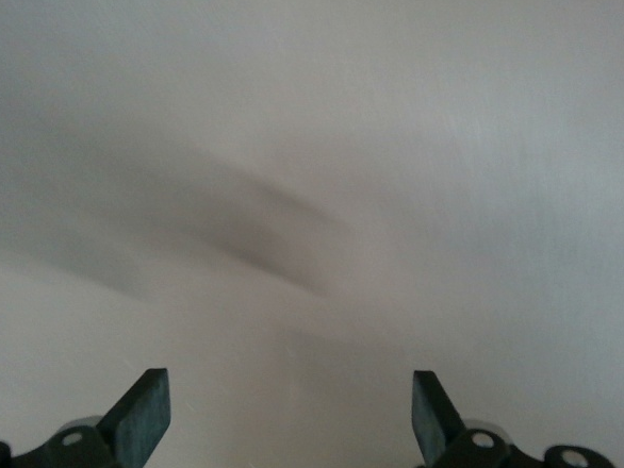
Q: the point at 165,424 vs the point at 309,199, which is further away
A: the point at 309,199
Q: Please tell me the depth of the point at 426,128 as seen from the camera. Report lengths in metres.
A: 0.185 metres
Q: Say which is nearer to the lens: the point at 294,443 or the point at 267,12.
A: the point at 267,12
Q: Give me the depth of the point at 559,52. Report lengths in metres.
A: 0.176 metres
Q: So how far is the point at 426,128 from the point at 559,52? Report lengths in metres.
A: 0.064 metres
Q: What distance is the point at 246,128 from the camera at? Report lengths in metres.
A: 0.183 metres
